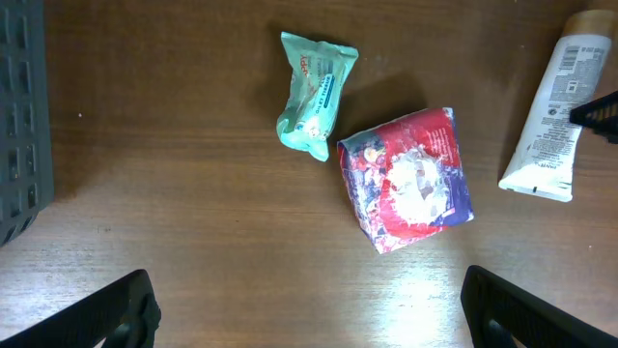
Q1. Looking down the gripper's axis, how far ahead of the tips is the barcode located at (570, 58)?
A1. ~295 mm

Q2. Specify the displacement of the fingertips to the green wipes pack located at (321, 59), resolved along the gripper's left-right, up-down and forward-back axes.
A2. 11 mm right, 38 mm up, 261 mm forward

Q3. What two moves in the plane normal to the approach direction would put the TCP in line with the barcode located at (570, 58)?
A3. 289 mm right, 37 mm up

